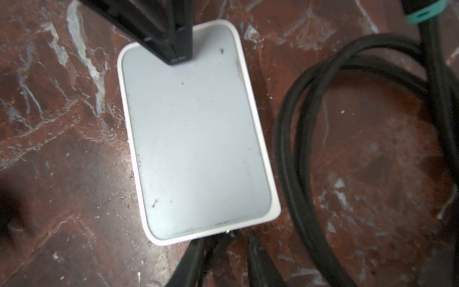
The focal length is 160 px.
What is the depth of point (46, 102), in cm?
11.6
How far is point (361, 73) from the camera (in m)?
0.105
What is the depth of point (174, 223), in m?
0.082
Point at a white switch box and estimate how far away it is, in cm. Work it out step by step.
Pixel: (198, 136)
Opposite edges: (175, 65), (216, 234)
Span in pixels = sqrt((216 - 175)**2 + (234 - 65)**2) = 174 px
True span ~ 8.6 cm
Distance from the camera = focal length * true span / span in pixels = 160 * 8.6 / 174 = 7.9 cm
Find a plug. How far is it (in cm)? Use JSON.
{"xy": [220, 248], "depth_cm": 9.6}
